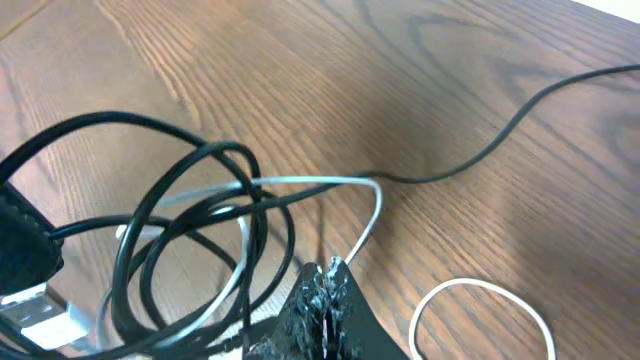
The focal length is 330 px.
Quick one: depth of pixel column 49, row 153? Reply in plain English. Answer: Pixel column 49, row 153 lies at roughly 43.1 centimetres from the camera.
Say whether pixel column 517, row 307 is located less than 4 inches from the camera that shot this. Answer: No.
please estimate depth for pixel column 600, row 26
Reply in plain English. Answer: Along the camera's viewing axis, pixel column 600, row 26 is 29.2 centimetres out.
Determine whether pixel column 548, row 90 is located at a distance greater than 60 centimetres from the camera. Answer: No.
